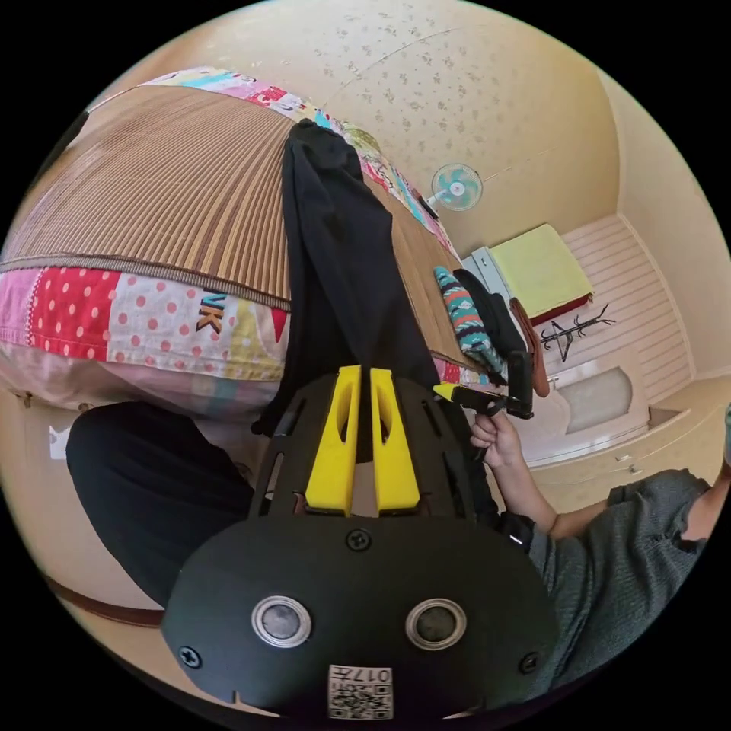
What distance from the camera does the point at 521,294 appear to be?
202.2 centimetres

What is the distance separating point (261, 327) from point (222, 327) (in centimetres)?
5.0

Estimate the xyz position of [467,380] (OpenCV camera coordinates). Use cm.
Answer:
(39.3, 2.5, 80.0)

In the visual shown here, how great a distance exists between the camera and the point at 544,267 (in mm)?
1820

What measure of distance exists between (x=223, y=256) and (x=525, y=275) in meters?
2.879

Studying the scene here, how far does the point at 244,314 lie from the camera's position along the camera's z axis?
230 mm

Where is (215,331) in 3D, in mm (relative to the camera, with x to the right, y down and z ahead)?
(-178, -49, 206)

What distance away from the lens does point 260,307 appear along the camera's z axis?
9.67 inches

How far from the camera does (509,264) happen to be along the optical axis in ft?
6.833

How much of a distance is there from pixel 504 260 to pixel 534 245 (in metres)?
0.463

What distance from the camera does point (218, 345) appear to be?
0.213 m

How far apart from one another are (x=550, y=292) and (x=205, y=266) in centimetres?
288.6

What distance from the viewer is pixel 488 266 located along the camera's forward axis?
2171 millimetres

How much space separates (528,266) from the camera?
1.938 metres

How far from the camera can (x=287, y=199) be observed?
30.3 cm

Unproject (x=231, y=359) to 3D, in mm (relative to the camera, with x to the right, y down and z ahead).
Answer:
(-170, -18, 233)

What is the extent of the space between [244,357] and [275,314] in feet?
0.229

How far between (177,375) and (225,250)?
0.168m
